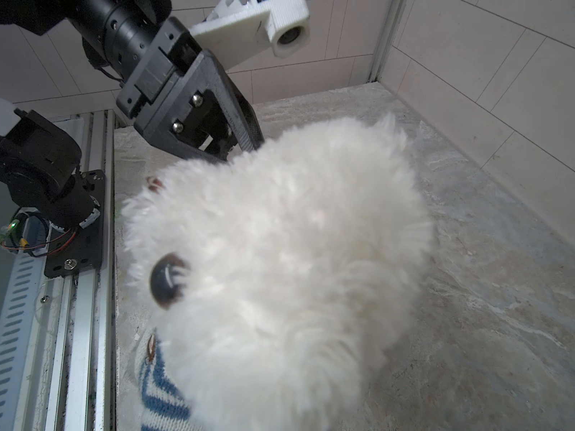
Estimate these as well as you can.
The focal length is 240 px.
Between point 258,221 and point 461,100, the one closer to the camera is point 258,221.
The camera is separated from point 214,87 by sixteen centimetres.
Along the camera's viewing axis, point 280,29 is eighteen centimetres out.
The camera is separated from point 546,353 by thirty-three centimetres.
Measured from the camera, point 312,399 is six centimetres away.
